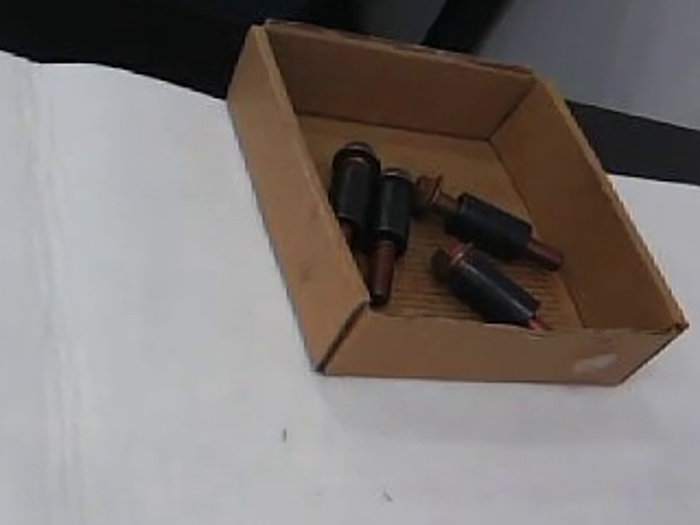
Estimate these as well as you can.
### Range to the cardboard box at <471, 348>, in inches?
The camera is 15.8 in from the cardboard box at <471, 348>.

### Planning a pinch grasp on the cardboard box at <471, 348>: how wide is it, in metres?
That'd be about 0.164 m.

